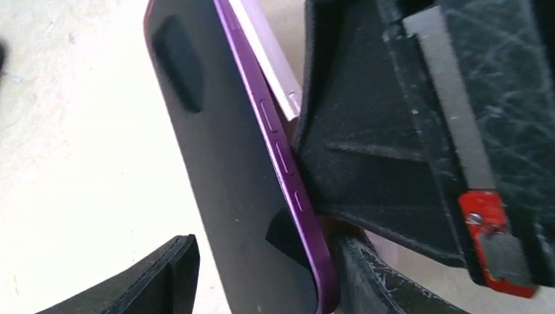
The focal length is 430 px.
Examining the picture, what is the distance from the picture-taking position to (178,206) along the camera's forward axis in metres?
0.23

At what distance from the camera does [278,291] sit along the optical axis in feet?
0.46

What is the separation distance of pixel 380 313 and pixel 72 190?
0.757ft

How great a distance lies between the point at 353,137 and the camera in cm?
10.7

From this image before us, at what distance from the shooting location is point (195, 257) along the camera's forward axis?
142mm

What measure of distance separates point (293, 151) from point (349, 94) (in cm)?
3.4

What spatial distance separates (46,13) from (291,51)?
181mm

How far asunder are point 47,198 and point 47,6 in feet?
0.42

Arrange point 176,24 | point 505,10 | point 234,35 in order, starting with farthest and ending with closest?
point 176,24
point 234,35
point 505,10

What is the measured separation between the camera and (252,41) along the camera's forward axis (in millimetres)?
138

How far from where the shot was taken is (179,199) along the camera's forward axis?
229mm

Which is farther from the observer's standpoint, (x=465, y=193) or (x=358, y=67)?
(x=358, y=67)

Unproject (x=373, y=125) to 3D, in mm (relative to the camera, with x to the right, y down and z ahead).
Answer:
(23, -7, 100)

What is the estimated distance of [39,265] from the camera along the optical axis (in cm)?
26.4

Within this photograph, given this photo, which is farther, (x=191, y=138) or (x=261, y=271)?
(x=191, y=138)

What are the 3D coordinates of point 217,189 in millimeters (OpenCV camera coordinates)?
(-23, 13, 167)

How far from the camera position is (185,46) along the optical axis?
165mm
